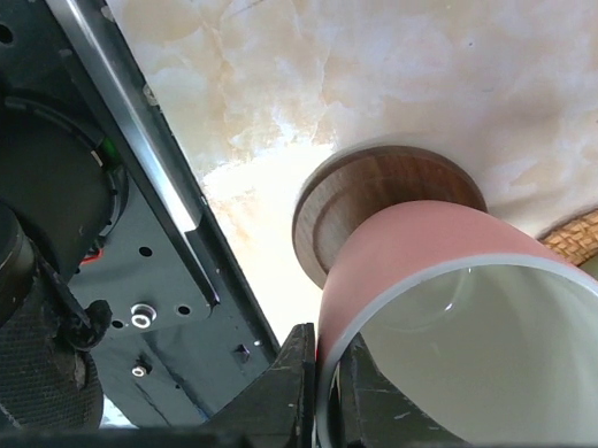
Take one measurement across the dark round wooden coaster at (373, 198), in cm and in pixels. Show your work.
True span ≈ 7.9 cm
Edge pixels: (292, 238), (453, 162)
Span in the image = sqrt((453 - 292)^2 + (238 - 162)^2) = 178 px
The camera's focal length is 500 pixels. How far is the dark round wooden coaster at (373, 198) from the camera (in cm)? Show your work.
Depth = focal length * true span / span in the image = 500 * 7.9 / 178 = 22.2 cm
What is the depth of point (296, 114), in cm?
19.8
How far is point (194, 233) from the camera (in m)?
0.238
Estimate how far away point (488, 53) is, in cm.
18.1
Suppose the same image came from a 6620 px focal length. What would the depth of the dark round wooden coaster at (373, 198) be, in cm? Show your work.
Depth = focal length * true span / span in the image = 6620 * 7.9 / 178 = 293.8 cm
